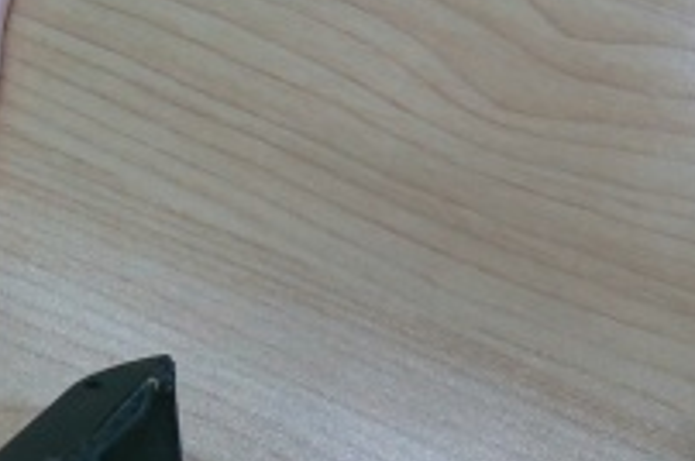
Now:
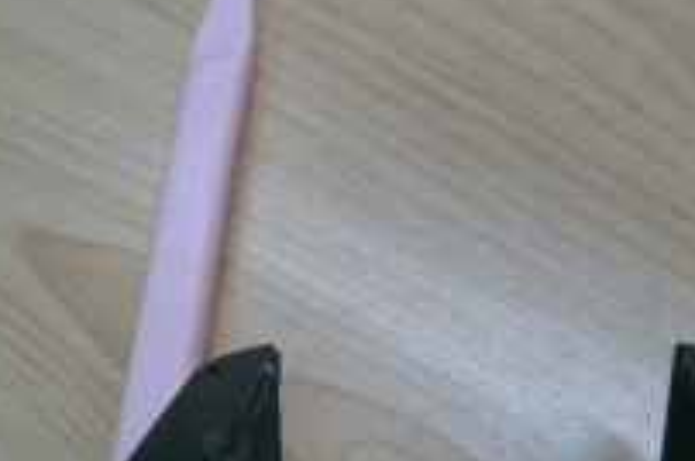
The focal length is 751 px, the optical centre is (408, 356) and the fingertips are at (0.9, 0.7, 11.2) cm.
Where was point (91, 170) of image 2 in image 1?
out of view
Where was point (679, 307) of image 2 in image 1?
[455, 292]
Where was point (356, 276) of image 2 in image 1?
[93, 290]
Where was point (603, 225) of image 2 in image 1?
[370, 218]
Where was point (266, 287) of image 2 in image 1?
out of view
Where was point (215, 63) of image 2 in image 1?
out of view
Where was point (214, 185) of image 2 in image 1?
out of view
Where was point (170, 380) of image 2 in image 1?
out of view
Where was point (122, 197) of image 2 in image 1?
out of view
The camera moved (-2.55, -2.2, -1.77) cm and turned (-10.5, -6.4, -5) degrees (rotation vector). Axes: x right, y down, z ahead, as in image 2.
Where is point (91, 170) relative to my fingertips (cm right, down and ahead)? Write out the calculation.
Match in image 1: out of view, so can't triangulate
Depth by eye ≈ 15.2 cm
Right of the camera = (x - centre x) × depth / focal length = (91 - 408) × 15.2 / 751 = -6.4 cm
Down from the camera = (y - centre y) × depth / focal length = (170 - 356) × 15.2 / 751 = -3.8 cm
Offset = (right, down, depth) - fingertips = (-6.4, -3.8, 15.2) - (0.9, 0.7, 11.2) = (-7.3, -4.5, 4.0) cm
Would closing now pinch that exact spot? no
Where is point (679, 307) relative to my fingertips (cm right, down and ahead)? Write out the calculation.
Match in image 1: (455, 292)
Lens distortion: small
Corrected for the turn = (455, 292) rotated by (10.5, 6.4, 5) degrees = (555, 156)
Shift in y = 156 - 307 = -151 px
Pixels from centre = 156 - 356 = -200 px
Depth = (focal length × move down - pixels from centre × move ahead) / shift = (751 × (-2.2) - (-200) × (-1.77)) / (-151) = (-1652.2 - 354) / (-151) = -2006.2 / (-151) = 13.3 cm
Right of the camera = (x - centre x) × depth / focal length = (679 - 408) × 13.3 / 751 = 4.8 cm
Down from the camera = (y - centre y) × depth / focal length = (307 - 356) × 13.3 / 751 = -0.9 cm
Offset = (right, down, depth) - fingertips = (4.8, -0.9, 13.3) - (0.9, 0.7, 11.2) = (3.9, -1.6, 2.1) cm
Would closing now pinch that exact spot? no
